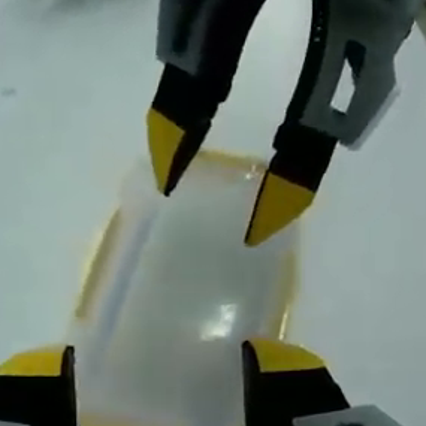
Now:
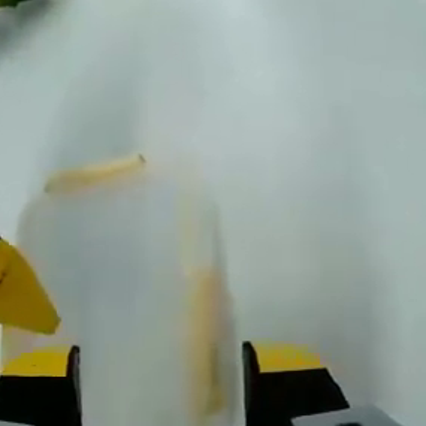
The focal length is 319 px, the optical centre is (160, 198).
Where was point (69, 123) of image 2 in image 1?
[151, 96]
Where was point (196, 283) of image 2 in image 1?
[237, 268]
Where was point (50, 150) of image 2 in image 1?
[125, 111]
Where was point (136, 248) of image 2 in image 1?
[193, 224]
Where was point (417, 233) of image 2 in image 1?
[401, 288]
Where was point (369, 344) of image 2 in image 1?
[350, 355]
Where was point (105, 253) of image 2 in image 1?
[162, 218]
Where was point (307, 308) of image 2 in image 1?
[315, 313]
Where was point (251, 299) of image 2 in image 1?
[277, 294]
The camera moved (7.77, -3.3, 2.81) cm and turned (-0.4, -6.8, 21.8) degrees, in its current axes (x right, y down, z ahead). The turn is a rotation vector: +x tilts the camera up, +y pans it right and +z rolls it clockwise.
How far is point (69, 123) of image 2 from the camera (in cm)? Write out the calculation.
Match in image 1: (151, 96)
Lens distortion: too large to triangulate
Depth by eye: about 30.1 cm
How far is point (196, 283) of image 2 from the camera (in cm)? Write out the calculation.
Match in image 1: (237, 268)
Lens distortion: small
Corrected for the turn = (237, 268) rotated by (0.4, 6.8, -21.8) degrees = (299, 226)
Disparity in x = 299 - 196 = 103 px
Pixels from centre = 299 - 160 = 139 px
Depth = (focal length * move right - pixels from centre * move ahead) / disparity = (319 * 7.77 - 139 * 2.81) / 103 = (2478.63 - 390.59) / 103 = 2088.04 / 103 = 20.3 cm
